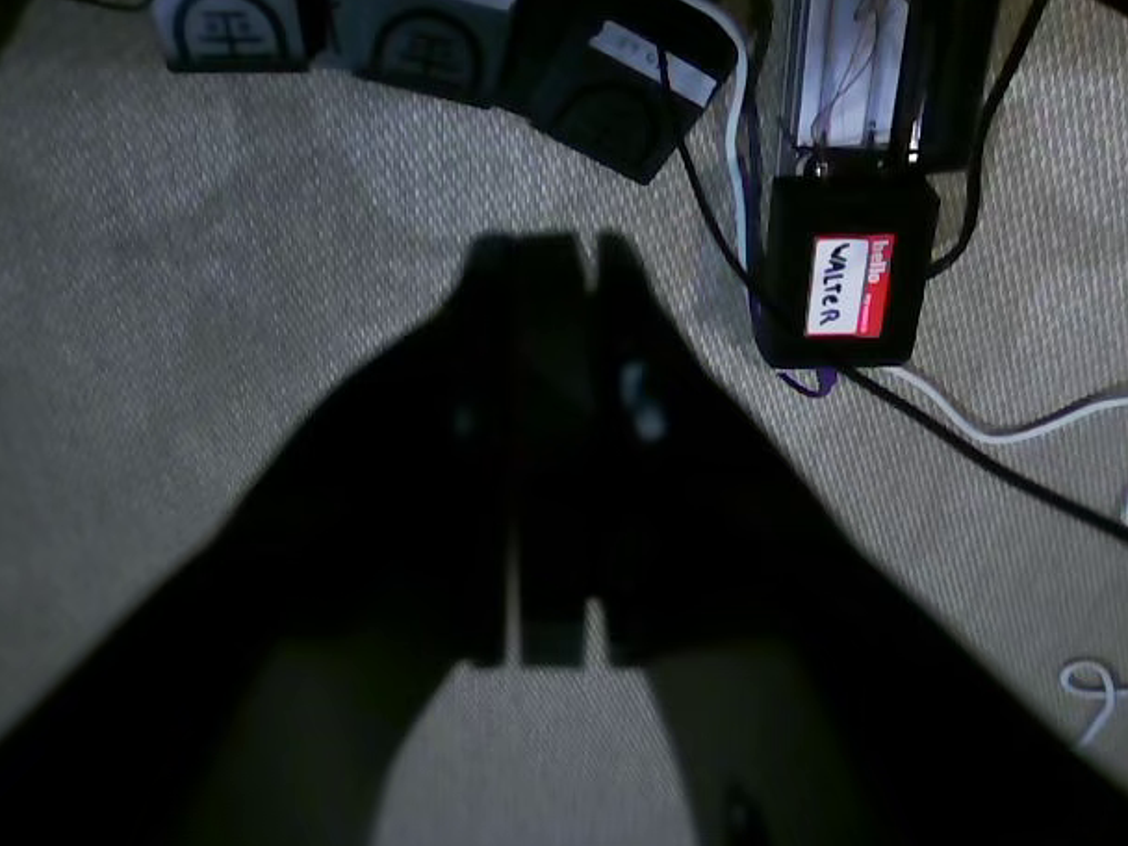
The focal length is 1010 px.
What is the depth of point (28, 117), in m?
0.668
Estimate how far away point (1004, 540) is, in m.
0.866
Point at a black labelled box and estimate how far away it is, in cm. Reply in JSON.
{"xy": [846, 286], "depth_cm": 62.3}
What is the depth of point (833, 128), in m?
0.590
